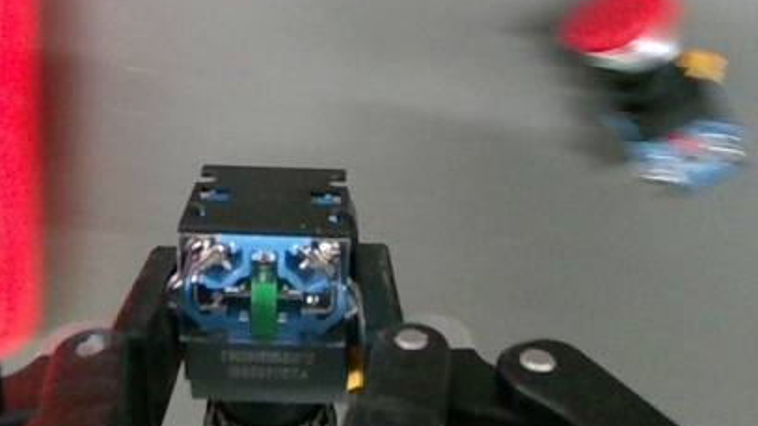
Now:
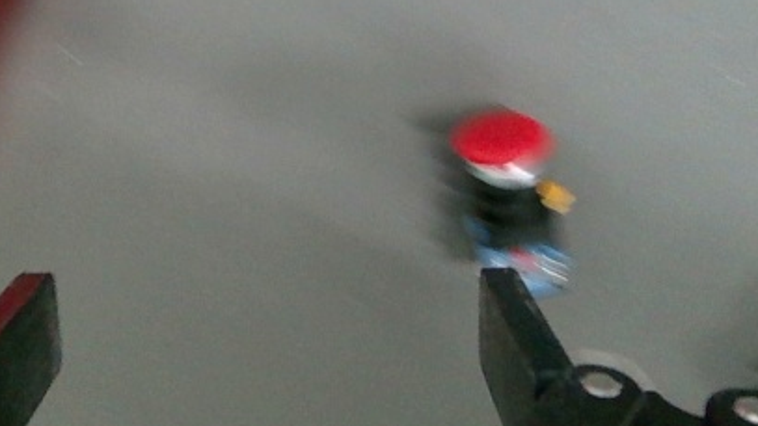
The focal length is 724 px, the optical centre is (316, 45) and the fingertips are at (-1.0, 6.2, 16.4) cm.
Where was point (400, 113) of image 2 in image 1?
[494, 24]
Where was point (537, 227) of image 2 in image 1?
[690, 104]
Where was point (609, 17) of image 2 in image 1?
out of view
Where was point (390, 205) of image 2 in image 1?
[514, 127]
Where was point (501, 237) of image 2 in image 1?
[651, 126]
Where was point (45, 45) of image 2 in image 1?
[108, 68]
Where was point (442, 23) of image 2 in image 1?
out of view
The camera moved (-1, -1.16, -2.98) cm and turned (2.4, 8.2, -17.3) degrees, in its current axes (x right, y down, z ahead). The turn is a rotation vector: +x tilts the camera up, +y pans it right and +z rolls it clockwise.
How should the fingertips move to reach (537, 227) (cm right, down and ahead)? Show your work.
Match in image 1: (690, 104)
Lens distortion: small
With the camera's turn undone = (690, 104) rotated by (-2.4, -8.2, 17.3) degrees = (534, 218)
Parallax in y = 218 − 227 = -9 px, too small to triangulate
Depth ≈ 31.2 cm
Right of the camera = (x − centre x) × depth / focal length = (537 − 316) × 31.2 / 724 = 9.5 cm
Down from the camera = (y − centre y) × depth / focal length = (227 − 45) × 31.2 / 724 = 7.8 cm
From the fingertips = (right, down, depth) − fingertips = (9.5, 7.8, 31.2) − (-1.0, 6.2, 16.4) = (10.5, 1.6, 14.8) cm
Between the fingers? no
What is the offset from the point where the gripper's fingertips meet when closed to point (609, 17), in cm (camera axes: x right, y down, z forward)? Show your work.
Match in image 1: out of view, so can't triangulate
Depth ≈ 31.6 cm
Right of the camera = (x − centre x) × depth / focal length = (609 − 316) × 31.6 / 724 = 12.8 cm
Down from the camera = (y − centre y) × depth / focal length = (17 − 45) × 31.6 / 724 = -1.2 cm
From the fingertips = (right, down, depth) − fingertips = (12.8, -1.2, 31.6) − (-1.0, 6.2, 16.4) = (13.8, -7.4, 15.2) cm
Between the fingers? no
